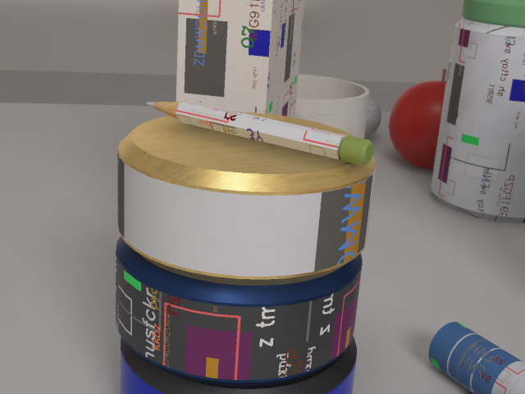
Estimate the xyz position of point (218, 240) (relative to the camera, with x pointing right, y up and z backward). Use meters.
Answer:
(-0.013, -0.012, -0.211)

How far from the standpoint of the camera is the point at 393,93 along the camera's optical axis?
4.713m

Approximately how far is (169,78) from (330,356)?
4.591m

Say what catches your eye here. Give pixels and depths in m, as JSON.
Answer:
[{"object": "can", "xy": [239, 204], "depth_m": 0.207}]

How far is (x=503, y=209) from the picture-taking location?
48.4 centimetres

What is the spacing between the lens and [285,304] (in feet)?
0.724

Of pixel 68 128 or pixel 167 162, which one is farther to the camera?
pixel 68 128

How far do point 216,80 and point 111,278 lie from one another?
0.402 ft

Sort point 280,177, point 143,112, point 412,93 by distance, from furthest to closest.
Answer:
point 143,112
point 412,93
point 280,177

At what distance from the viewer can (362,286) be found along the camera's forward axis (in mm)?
385

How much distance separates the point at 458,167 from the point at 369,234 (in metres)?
0.086

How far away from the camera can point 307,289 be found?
0.738 feet

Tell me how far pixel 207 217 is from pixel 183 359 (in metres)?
0.048

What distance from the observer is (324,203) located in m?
0.214

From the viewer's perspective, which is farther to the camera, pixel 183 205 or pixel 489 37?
pixel 489 37

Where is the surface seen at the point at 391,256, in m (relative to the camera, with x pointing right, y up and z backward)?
(0.074, -0.034, -0.426)

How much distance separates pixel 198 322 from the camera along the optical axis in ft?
0.725

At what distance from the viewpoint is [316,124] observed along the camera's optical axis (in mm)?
270
